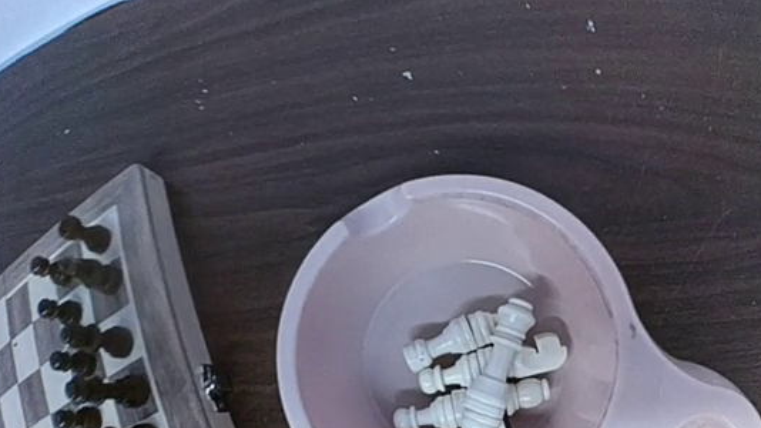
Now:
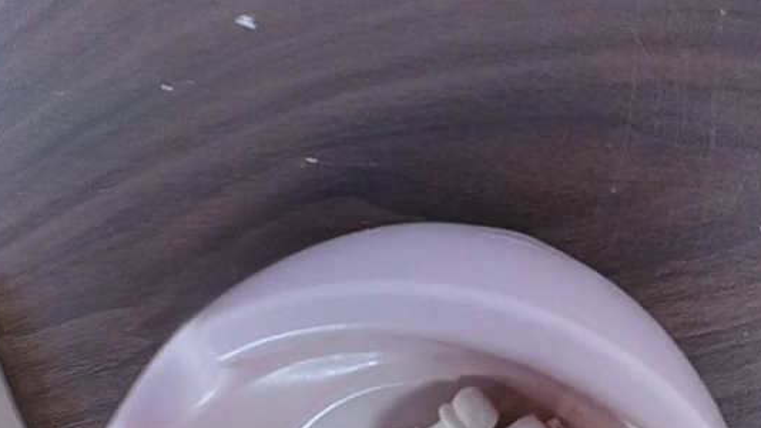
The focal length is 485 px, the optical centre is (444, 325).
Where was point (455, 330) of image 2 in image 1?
[507, 197]
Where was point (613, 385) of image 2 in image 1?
[564, 224]
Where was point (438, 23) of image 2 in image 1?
[510, 98]
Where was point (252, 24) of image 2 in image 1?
[411, 77]
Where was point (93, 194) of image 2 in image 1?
[294, 144]
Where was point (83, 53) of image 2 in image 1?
[293, 63]
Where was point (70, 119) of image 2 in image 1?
[281, 98]
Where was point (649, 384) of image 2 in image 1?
[578, 226]
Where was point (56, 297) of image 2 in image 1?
[249, 197]
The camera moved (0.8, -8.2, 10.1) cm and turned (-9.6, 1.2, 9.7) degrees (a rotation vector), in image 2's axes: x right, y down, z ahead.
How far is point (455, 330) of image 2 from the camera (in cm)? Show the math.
Same point in image 1: (507, 197)
Lens distortion: small
Corrected for the turn = (507, 197) rotated by (9.6, -1.2, -9.7) degrees = (469, 97)
Disparity in y = 97 - 330 = -233 px
Pixels from centre = 97 - 325 = -228 px
Depth = (focal length * move down - pixels from centre * move ahead) / disparity = (485 * (-8.2) - (-228) * 10.1) / (-233) = (-3977 - (-2302.8)) / (-233) = -1674.2 / (-233) = 7.2 cm
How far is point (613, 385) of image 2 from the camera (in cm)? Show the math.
Same point in image 1: (564, 224)
Lens distortion: too large to triangulate
Depth by eye ≈ 6.6 cm
